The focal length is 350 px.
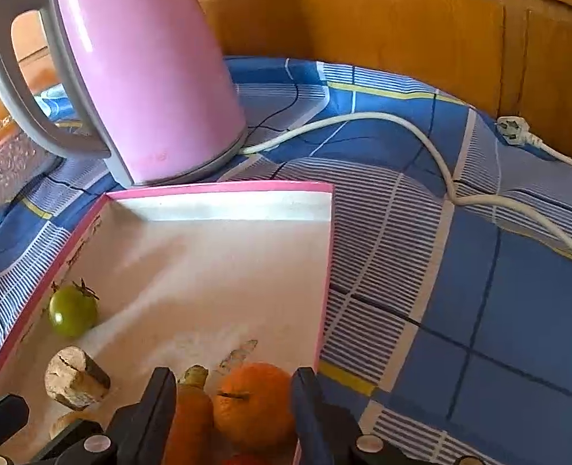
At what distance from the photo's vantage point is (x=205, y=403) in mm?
135

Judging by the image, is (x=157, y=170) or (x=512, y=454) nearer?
(x=512, y=454)

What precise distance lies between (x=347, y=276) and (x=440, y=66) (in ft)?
0.87

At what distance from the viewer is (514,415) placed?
0.14 meters

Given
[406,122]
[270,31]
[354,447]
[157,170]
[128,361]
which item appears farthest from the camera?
[270,31]

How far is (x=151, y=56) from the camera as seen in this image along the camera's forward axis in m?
0.23

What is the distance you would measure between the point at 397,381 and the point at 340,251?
90 millimetres

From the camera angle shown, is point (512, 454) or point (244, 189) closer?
point (512, 454)

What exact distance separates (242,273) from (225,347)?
1.98 inches

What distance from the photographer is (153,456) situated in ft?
0.22

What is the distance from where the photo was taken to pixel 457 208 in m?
0.21

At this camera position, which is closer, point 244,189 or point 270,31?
point 244,189

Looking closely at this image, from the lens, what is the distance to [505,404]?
0.460 ft

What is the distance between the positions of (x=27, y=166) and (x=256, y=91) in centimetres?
31.7

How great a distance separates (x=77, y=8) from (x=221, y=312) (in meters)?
0.24

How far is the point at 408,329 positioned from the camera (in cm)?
17.9

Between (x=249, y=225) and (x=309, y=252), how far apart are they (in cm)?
5.0

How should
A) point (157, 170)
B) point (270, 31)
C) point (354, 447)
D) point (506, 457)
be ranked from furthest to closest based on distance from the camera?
point (270, 31) → point (157, 170) → point (506, 457) → point (354, 447)

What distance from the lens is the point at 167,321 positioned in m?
0.19

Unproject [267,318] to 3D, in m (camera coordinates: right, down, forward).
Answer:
(-0.009, 0.046, 0.188)

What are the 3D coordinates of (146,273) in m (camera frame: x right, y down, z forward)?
(-0.094, 0.027, 0.225)

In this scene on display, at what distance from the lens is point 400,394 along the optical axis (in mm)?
153

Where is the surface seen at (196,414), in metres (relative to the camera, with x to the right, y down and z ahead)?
(-0.036, 0.075, 0.129)
